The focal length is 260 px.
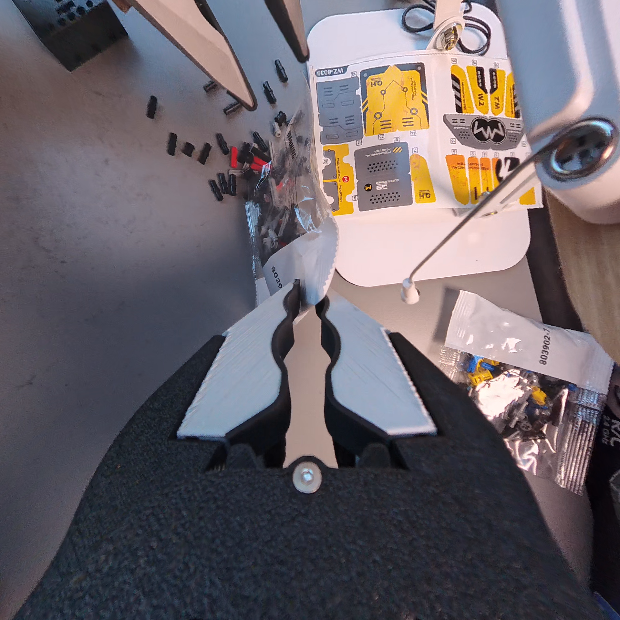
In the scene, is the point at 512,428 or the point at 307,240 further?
the point at 512,428

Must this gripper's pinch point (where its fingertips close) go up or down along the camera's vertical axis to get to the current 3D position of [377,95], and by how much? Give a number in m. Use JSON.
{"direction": "up", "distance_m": 0.159}

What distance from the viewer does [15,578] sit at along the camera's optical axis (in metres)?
0.205

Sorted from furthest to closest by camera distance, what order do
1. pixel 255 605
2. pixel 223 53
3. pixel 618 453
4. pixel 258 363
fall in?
1. pixel 618 453
2. pixel 223 53
3. pixel 258 363
4. pixel 255 605

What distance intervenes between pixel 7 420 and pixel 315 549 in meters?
0.295

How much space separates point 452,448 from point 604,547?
29.9 centimetres

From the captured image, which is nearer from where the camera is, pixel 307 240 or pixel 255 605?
pixel 255 605

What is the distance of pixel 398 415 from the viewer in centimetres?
6.8

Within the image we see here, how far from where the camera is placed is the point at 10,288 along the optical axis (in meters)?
0.208

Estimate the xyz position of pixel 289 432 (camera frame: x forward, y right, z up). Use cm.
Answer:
(21.5, -1.7, -10.2)

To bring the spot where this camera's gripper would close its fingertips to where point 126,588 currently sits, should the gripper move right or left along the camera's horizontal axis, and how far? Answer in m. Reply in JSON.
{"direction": "left", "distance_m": 0.027}

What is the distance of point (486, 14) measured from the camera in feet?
0.719

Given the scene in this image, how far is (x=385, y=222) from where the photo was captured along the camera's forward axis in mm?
216

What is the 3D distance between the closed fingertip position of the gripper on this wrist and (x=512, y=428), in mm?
202

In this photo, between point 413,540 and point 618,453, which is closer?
point 413,540

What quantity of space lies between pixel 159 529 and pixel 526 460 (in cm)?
27.0

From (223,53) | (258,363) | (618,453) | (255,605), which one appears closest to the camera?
(255,605)

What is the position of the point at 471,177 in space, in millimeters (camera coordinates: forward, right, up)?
(209, 130, 107)

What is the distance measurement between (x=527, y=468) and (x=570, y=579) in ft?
0.740

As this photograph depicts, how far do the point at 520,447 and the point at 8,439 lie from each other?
407 mm

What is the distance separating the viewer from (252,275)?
0.708 feet

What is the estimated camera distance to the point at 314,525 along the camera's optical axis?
0.149 feet

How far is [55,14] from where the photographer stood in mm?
188

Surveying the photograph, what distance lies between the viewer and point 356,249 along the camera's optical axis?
0.707 feet

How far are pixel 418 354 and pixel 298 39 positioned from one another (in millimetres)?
162

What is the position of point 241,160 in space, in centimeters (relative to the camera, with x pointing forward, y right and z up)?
(21.5, -5.7, 12.4)

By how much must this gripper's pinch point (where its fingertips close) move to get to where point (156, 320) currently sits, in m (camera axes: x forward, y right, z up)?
(0.060, -0.125, -0.023)
